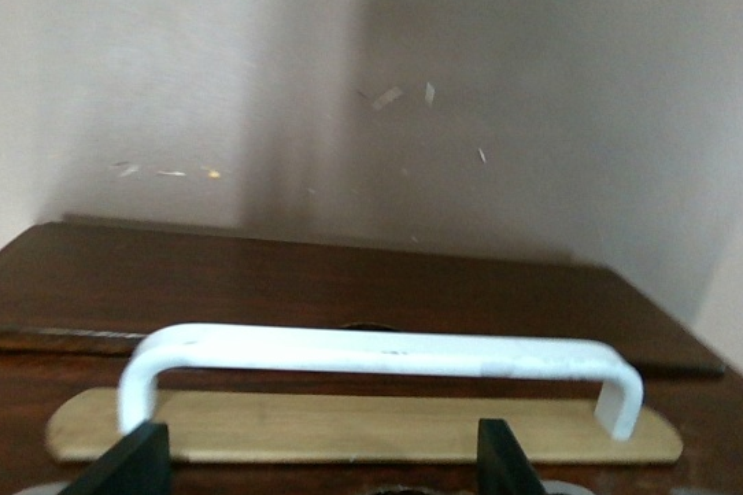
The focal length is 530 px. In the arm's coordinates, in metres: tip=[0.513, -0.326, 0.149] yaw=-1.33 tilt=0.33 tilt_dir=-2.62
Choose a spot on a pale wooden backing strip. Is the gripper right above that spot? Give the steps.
Pale wooden backing strip: pixel (365, 427)
Spot straight below the gripper: (321, 431)
Error right in the picture: about 0.014 m
Error up in the picture: about -0.001 m
Picture right, in the arm's axes = (cos(yaw), sin(yaw)) = (cos(-1.33), sin(-1.33)) = (0.238, -0.971)
Picture up, in the arm's axes = (-sin(yaw), cos(yaw)) = (0.971, 0.238)
Move = error right * picture right + error up * picture up = 0.014 * (0.238, -0.971) + (-0.001) * (0.971, 0.238) = (0.002, -0.014) m
Target = tip + move = (0.513, -0.326) + (0.002, -0.014) = (0.515, -0.340) m
Length of the move = sqrt(0.002^2 + (-0.014)^2) = 0.014 m
Lined up (within 0.02 m)? 0.014 < 0.02, so yes
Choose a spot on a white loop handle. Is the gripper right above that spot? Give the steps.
White loop handle: pixel (379, 355)
Spot straight below the gripper: (321, 431)
Error right in the picture: about 0.019 m
Error up in the picture: about 0.025 m
Picture right, in the arm's axes = (cos(yaw), sin(yaw)) = (cos(-1.33), sin(-1.33)) = (0.238, -0.971)
Picture up, in the arm's axes = (-sin(yaw), cos(yaw)) = (0.971, 0.238)
Move = error right * picture right + error up * picture up = 0.019 * (0.238, -0.971) + 0.025 * (0.971, 0.238) = (0.029, -0.012) m
Target = tip + move = (0.513, -0.326) + (0.029, -0.012) = (0.542, -0.338) m
Length of the move = sqrt(0.029^2 + (-0.012)^2) = 0.031 m
Lined up (within 0.02 m)? 0.031 >= 0.02, so no
